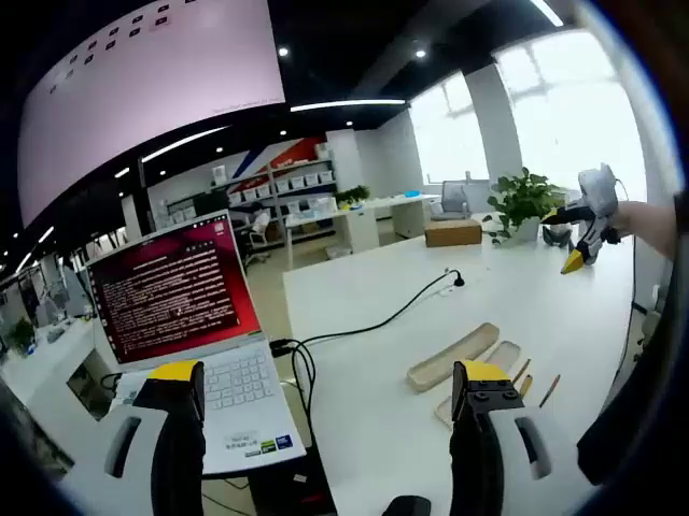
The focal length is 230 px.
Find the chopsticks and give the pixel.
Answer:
(550,390)

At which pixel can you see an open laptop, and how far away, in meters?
(183, 312), 0.327 meters

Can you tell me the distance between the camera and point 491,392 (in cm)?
6.8

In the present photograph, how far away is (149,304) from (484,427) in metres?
0.463

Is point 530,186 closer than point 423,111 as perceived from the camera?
Yes

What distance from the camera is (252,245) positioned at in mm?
4543

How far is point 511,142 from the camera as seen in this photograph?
187.1cm

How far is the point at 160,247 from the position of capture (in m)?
0.310

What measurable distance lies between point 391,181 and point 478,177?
2.504 meters

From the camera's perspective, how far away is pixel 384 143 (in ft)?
15.591

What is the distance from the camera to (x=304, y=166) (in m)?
4.831

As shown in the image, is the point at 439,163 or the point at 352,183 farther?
the point at 352,183

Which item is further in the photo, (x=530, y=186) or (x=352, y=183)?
(x=352, y=183)

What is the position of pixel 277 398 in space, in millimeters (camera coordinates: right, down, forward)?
(-85, 186, 265)

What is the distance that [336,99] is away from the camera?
345.9 centimetres

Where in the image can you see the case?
(452, 357)

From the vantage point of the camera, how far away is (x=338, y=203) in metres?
3.369

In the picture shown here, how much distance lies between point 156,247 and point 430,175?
418.3 cm

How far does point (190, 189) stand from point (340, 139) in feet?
12.173

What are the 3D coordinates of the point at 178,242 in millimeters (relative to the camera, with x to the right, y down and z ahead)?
(-277, -33, 323)
